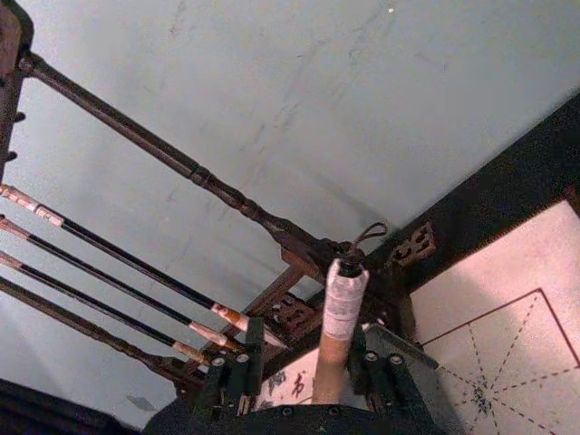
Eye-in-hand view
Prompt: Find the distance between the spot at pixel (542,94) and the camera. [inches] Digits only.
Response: 11.2

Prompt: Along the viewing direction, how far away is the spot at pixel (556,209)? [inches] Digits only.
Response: 9.1

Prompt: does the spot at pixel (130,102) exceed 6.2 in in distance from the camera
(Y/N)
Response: Y.

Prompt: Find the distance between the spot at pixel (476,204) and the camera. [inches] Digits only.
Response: 12.0

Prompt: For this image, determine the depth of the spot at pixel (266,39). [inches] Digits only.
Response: 11.4

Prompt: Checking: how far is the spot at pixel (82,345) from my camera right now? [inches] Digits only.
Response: 26.4

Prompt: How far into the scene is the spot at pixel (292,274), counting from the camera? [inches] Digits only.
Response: 11.2

